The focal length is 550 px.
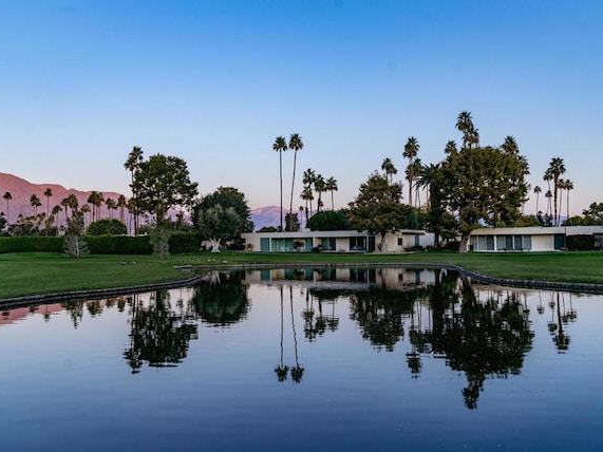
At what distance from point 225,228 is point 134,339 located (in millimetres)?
59755

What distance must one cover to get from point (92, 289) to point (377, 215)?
50412mm

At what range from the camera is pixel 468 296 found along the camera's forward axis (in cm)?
2315

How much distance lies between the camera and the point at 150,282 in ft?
93.4

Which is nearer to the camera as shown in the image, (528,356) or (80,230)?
(528,356)

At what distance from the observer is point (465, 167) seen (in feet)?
227

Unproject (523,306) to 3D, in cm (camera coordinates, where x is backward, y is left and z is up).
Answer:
(-1947, -789, -287)

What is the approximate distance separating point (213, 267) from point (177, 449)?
41451 mm

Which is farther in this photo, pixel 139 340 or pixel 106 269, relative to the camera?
pixel 106 269

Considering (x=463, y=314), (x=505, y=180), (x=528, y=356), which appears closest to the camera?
(x=528, y=356)

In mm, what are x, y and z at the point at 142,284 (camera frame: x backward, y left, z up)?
(-27492, 7916, -2912)

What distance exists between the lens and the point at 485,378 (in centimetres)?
995

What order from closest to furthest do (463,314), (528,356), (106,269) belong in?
(528,356) < (463,314) < (106,269)

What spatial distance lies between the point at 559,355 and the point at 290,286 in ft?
63.6

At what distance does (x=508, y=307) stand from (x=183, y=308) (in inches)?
459

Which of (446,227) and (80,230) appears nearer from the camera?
(80,230)

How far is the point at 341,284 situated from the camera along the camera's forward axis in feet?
101

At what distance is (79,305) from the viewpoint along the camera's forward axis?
2136 cm

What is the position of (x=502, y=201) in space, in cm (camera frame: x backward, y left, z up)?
(-6866, -2515, 311)

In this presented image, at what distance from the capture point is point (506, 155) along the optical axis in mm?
69273

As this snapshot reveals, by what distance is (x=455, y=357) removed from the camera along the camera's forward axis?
11.6 metres

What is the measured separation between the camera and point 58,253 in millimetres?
68562

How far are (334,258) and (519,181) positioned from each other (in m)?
30.7
